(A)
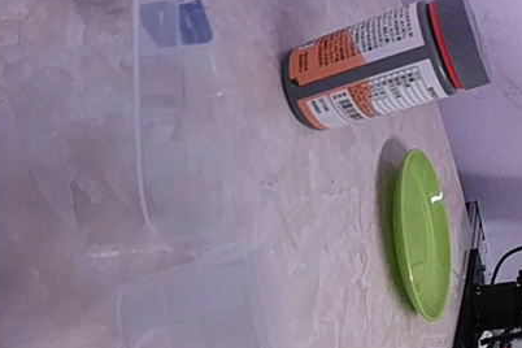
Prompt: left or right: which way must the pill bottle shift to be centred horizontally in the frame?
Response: Left.

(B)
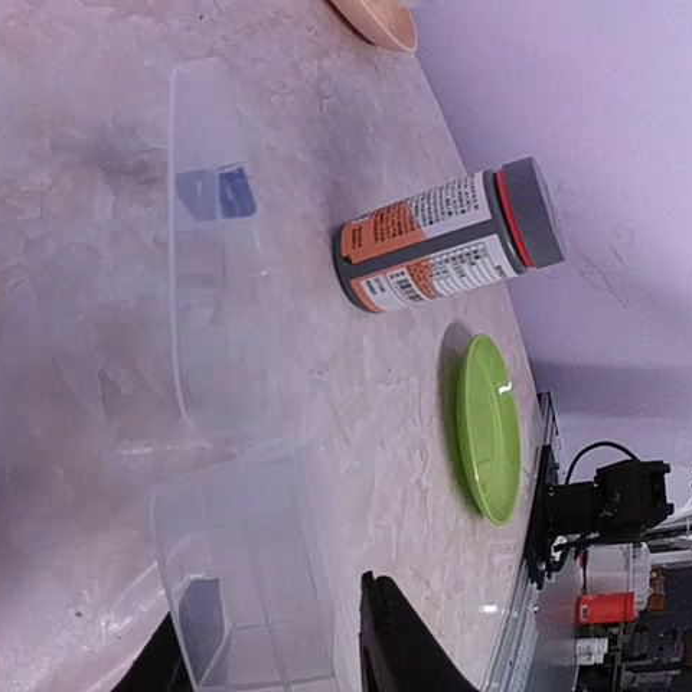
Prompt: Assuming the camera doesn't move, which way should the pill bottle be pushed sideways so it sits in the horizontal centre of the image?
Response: Left.

